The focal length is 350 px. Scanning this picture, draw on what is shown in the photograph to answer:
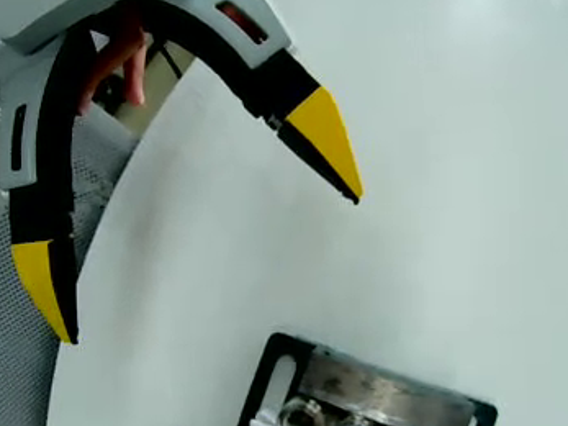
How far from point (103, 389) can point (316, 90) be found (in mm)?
225

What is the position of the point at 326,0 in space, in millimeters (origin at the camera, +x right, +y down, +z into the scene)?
(34, -227, 317)

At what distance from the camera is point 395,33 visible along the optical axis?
0.279 m

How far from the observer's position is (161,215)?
0.786 feet

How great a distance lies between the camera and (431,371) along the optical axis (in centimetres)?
16.4

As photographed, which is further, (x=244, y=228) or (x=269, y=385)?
(x=244, y=228)

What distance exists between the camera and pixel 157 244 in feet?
0.755

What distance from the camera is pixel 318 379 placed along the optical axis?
13.7cm

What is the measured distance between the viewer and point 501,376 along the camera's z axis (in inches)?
6.04

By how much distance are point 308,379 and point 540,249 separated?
0.169m

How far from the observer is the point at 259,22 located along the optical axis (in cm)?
12.7

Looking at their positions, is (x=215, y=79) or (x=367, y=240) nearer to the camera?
(x=367, y=240)

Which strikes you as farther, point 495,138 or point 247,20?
point 495,138

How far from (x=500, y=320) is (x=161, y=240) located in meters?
0.225

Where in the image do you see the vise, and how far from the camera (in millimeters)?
(372, 407), 127 millimeters

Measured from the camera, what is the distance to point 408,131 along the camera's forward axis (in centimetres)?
23.0

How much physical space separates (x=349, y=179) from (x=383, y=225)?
7.3 cm

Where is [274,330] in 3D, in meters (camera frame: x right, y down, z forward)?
(-0.007, 0.067, 0.191)
